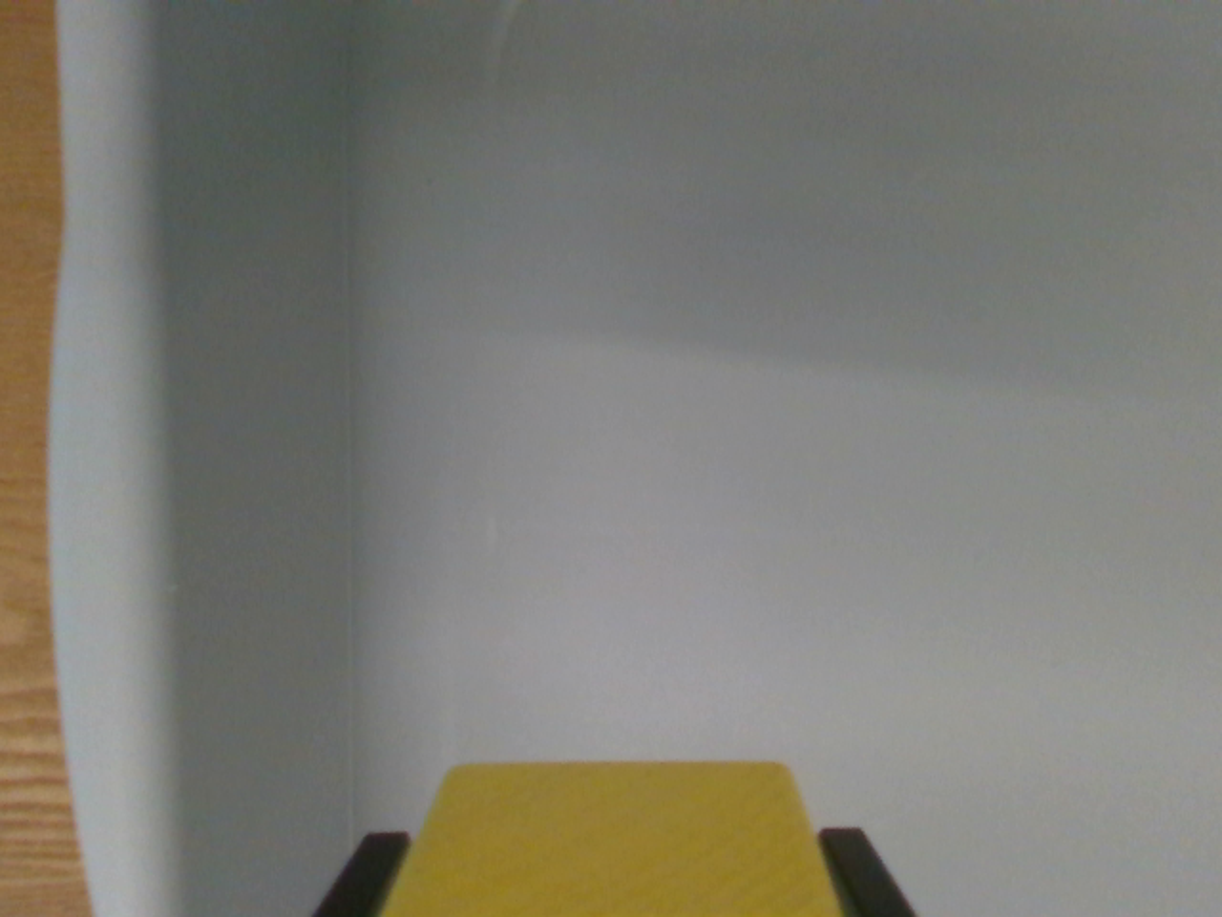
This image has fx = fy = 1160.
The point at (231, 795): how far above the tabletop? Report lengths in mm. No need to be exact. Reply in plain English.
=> Its height is 88 mm.
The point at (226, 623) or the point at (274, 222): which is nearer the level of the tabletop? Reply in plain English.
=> The point at (274, 222) is lower.
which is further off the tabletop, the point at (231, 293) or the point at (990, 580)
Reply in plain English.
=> It's the point at (231, 293).
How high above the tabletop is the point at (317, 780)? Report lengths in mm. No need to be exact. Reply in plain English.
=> Its height is 37 mm.
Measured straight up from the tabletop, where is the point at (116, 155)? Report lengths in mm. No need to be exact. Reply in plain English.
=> Its height is 124 mm.
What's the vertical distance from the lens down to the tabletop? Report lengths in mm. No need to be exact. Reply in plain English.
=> It's 329 mm up.
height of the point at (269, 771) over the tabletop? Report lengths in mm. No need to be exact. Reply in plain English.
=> It's 67 mm up.
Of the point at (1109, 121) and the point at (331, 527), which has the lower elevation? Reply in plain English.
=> It's the point at (1109, 121).
